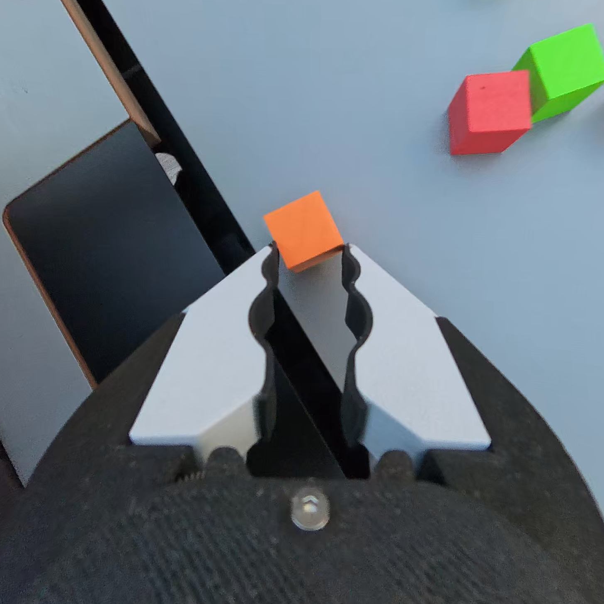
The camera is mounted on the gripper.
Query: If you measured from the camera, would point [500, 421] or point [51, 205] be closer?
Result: point [500, 421]
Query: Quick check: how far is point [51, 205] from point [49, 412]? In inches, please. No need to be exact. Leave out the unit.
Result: 5
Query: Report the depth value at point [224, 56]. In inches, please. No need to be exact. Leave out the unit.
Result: 7
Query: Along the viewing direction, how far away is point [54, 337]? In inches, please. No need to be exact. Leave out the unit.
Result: 8
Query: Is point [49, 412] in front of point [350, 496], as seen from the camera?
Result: no
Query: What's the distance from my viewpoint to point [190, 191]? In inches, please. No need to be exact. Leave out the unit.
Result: 7
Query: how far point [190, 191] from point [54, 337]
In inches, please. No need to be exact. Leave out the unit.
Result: 4
